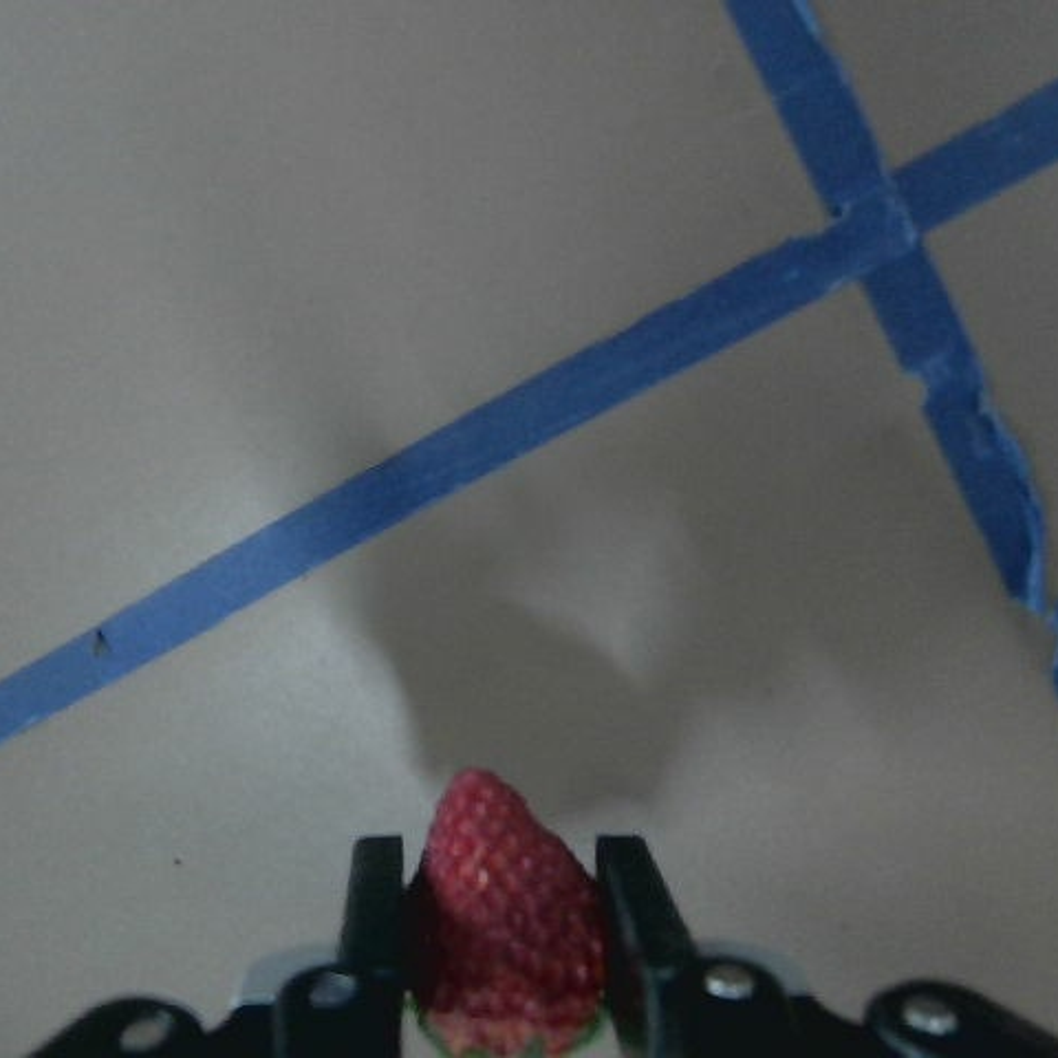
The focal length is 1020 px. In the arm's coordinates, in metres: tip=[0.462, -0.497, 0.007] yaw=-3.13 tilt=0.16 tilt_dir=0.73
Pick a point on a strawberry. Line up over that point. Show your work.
Strawberry: at (499, 904)
Going straight down, the gripper lands at: (499, 900)
Error right in the image ≈ 0.001 m
Error up in the image ≈ 0.013 m
Image right, in the arm's axes = (cos(yaw), sin(yaw)) = (cos(-3.13), sin(-3.13)) = (-1.000, -0.012)
Image up, in the arm's axes = (-sin(yaw), cos(yaw)) = (0.012, -1.000)
Move = error right × image right + error up × image up = 0.001 × (-1.000, -0.012) + 0.013 × (0.012, -1.000) = (-0.001, -0.013) m
Target = tip + move = (0.462, -0.497) + (-0.001, -0.013) = (0.461, -0.510) m
Distance to move = √((-0.001)² + (-0.013)²) = 0.013 m
Already lined up (within 0.02 m)? 0.013 < 0.02, so yes
